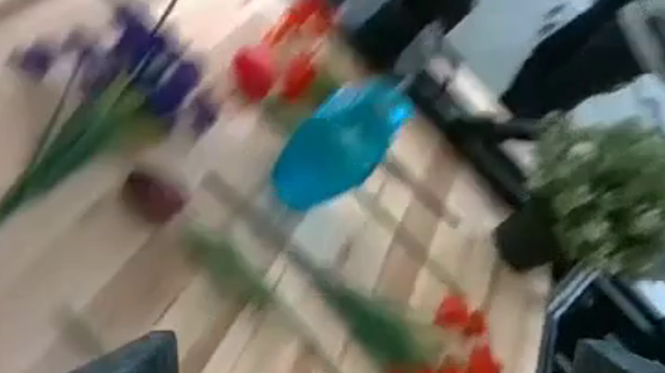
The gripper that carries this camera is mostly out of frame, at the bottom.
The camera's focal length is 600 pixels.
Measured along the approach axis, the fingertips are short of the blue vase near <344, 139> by 38.2 cm.
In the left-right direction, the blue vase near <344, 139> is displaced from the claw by 0.1 cm to the left.
